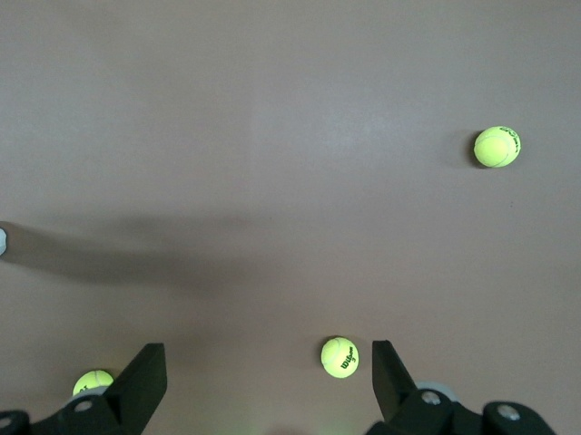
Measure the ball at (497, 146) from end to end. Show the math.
True size ≈ 6.6 cm
Endpoints: (497, 126), (497, 167)
Size in pixels = 167 − 126 = 41 px
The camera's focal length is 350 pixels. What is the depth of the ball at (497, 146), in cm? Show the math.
Distance = focal length × true size / size in pixels = 350 × 6.6 / 41 = 56.3 cm
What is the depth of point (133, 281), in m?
0.654
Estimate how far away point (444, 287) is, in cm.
64.9
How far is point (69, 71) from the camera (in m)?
0.594
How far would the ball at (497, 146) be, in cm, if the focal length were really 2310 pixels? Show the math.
Distance = focal length × true size / size in pixels = 2310 × 6.6 / 41 = 371.9 cm
